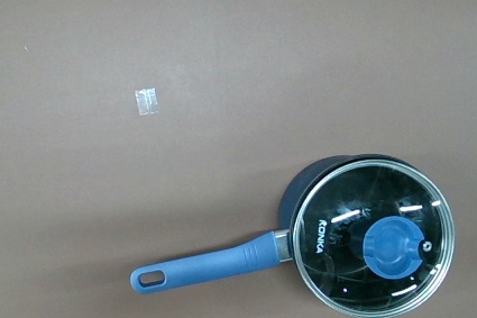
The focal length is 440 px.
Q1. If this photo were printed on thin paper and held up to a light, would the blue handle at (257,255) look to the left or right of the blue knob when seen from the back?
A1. Right

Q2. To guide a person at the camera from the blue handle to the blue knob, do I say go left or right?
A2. Right

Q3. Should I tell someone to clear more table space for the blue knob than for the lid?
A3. No

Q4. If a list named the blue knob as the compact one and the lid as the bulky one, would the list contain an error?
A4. No

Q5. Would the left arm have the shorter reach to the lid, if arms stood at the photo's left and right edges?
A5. No

